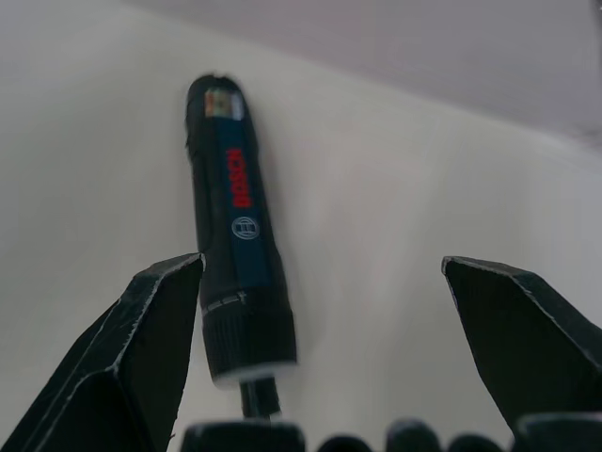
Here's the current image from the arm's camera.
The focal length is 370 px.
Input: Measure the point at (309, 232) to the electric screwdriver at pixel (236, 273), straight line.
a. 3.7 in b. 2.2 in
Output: b
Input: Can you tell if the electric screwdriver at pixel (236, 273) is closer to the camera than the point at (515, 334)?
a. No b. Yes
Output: a
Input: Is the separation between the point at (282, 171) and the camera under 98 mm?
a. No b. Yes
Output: a
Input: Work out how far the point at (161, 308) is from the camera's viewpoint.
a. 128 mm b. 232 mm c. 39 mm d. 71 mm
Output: d
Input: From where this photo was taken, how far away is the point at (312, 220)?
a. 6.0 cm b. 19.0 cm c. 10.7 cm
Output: b
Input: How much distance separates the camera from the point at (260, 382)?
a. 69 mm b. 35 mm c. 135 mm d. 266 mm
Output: c
